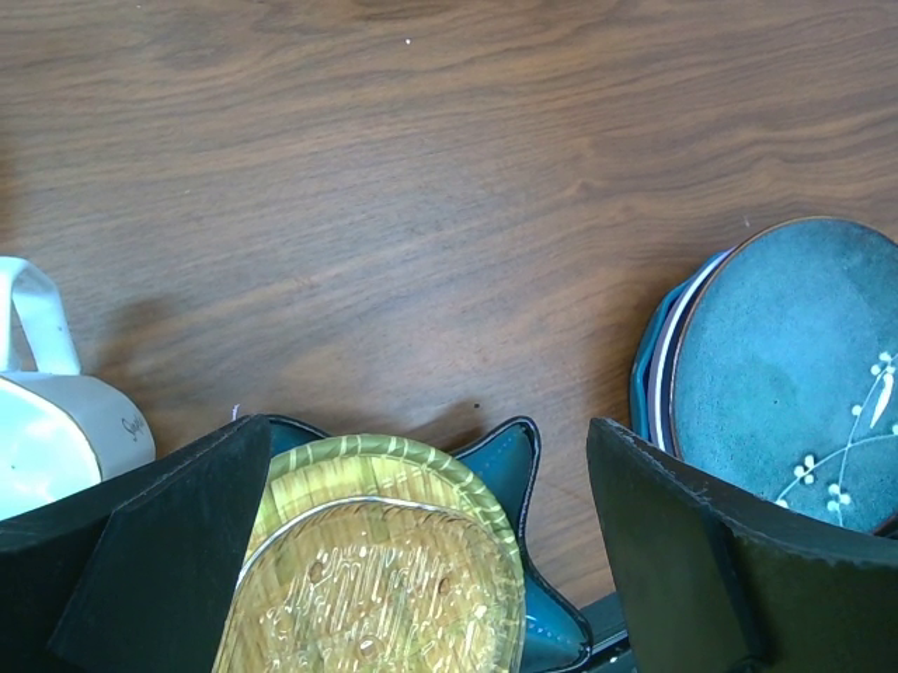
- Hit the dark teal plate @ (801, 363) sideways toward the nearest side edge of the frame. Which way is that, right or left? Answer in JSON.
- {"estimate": "right"}
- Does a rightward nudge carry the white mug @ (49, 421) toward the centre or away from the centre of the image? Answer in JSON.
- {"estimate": "toward the centre"}
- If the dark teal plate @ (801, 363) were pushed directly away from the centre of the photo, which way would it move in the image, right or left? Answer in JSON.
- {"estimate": "right"}
